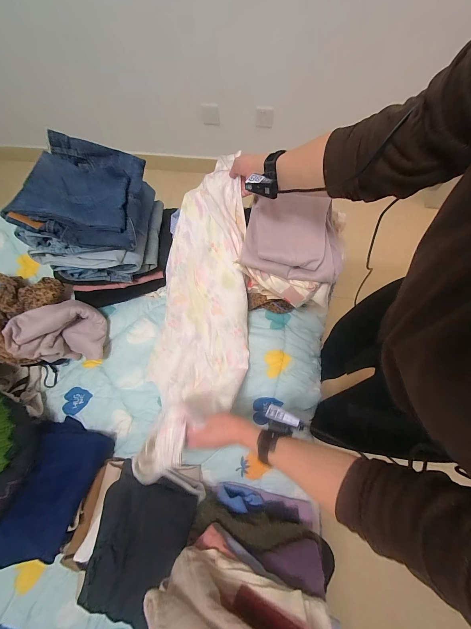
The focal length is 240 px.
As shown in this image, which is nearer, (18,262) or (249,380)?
(249,380)

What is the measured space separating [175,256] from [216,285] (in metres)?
0.143

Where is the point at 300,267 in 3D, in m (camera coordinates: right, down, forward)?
(0.153, -0.112, 0.575)

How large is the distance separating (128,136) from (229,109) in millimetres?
561

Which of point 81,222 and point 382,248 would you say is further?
point 382,248

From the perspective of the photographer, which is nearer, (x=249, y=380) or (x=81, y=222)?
(x=81, y=222)

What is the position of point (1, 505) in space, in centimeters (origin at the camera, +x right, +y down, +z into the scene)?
(-53.0, 43.1, 52.9)

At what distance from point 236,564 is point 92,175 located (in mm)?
922

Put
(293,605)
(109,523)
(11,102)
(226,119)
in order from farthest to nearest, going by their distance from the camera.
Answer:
(11,102)
(226,119)
(109,523)
(293,605)

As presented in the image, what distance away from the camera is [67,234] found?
0.573m

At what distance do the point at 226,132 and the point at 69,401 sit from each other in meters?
1.445

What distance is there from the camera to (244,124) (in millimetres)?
1260

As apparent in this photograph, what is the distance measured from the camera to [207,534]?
1.598ft

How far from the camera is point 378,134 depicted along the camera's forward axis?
29.3cm

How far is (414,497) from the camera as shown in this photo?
0.222m

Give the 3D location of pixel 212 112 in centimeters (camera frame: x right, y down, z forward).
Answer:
(-11.5, -99.0, 121.0)

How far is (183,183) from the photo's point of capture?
1628 millimetres

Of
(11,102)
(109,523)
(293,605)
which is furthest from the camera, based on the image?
(11,102)

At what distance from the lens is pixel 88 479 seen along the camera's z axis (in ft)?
1.997

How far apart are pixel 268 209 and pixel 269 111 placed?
906 millimetres

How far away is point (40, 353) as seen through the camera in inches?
25.60

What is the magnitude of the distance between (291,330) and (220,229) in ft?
1.193

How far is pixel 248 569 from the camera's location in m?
0.431
